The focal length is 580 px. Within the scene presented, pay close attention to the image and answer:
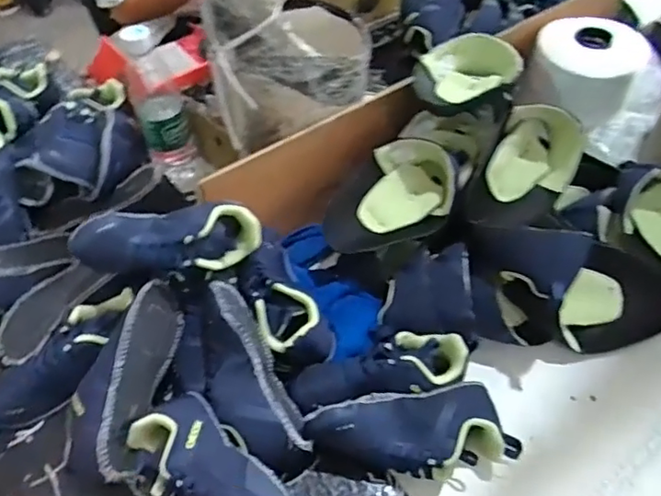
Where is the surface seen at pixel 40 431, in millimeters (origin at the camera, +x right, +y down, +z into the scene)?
(-311, 197, 624)

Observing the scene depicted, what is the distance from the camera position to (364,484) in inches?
22.98

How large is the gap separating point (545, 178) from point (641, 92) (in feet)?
1.21

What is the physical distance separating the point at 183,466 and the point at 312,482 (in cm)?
14.0

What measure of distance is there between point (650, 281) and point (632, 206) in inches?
4.10

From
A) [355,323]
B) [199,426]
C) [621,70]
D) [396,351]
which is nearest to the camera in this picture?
[199,426]

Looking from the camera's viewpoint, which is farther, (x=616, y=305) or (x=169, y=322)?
(x=616, y=305)

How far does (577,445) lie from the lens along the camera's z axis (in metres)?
0.62

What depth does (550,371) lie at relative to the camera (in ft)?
2.23

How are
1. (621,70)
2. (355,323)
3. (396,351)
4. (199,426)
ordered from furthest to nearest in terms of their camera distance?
1. (621,70)
2. (355,323)
3. (396,351)
4. (199,426)

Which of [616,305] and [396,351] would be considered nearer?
[396,351]

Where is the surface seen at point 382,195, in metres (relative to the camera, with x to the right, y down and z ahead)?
(0.066, -0.066, 0.738)

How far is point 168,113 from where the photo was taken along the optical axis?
816mm

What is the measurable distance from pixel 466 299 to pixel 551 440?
0.17m

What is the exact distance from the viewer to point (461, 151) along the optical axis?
2.496ft

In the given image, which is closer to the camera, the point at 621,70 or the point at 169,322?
the point at 169,322

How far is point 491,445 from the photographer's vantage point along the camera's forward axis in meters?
0.58

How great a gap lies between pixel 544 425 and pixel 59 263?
1.929ft

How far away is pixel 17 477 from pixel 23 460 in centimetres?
1.7

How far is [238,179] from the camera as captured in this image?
696 millimetres

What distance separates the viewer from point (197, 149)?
2.840 ft

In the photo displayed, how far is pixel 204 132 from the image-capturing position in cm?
81.9

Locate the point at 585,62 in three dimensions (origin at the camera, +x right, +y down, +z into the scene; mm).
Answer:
(359, -262, 829)
